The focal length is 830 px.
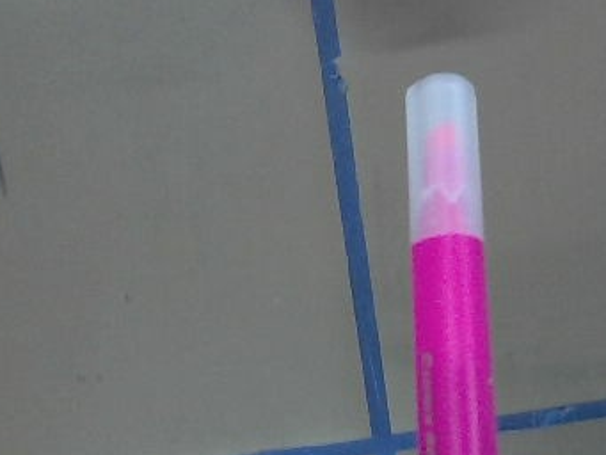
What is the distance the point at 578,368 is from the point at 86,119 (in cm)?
26.3

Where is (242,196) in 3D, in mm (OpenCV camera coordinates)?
(-28, -14, 389)

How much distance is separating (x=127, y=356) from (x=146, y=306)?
1.06 inches

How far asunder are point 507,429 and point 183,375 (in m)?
0.16

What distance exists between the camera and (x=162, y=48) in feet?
1.23

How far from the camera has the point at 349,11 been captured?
1.208 feet

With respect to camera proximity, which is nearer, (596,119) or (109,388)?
(596,119)

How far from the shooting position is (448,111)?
176 mm

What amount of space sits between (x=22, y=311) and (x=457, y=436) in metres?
0.30

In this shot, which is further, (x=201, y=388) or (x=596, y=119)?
(x=201, y=388)

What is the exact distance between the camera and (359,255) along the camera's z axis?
0.39 metres

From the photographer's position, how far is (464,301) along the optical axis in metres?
0.16

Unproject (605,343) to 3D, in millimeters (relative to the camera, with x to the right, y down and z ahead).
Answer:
(150, 58, 399)

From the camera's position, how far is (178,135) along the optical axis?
384 mm

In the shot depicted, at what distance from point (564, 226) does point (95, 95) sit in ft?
0.74

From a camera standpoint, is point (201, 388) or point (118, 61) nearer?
point (118, 61)

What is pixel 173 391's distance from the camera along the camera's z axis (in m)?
0.41

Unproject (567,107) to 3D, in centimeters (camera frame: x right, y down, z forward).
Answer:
(12.3, -5.6, 37.4)

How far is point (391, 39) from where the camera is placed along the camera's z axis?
1.215ft

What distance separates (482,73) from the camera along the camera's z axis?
0.37 metres

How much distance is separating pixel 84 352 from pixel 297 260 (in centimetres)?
11.1
